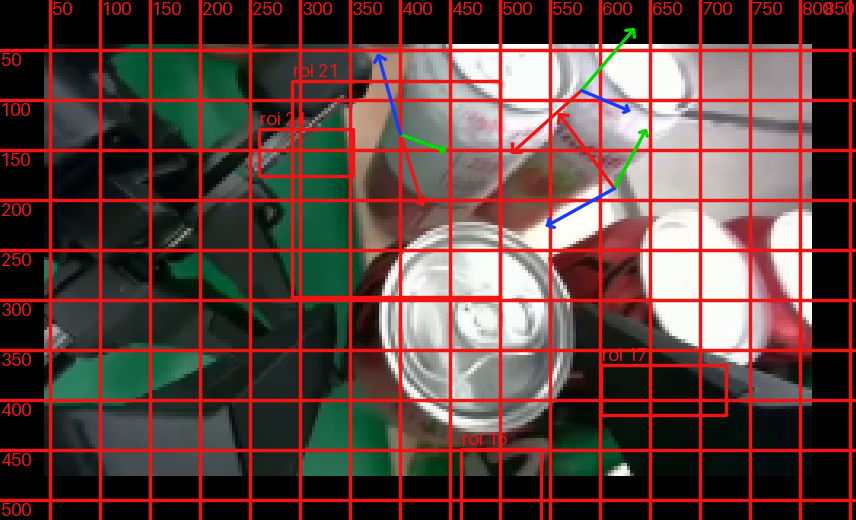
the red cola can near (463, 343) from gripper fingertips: 0.9 in
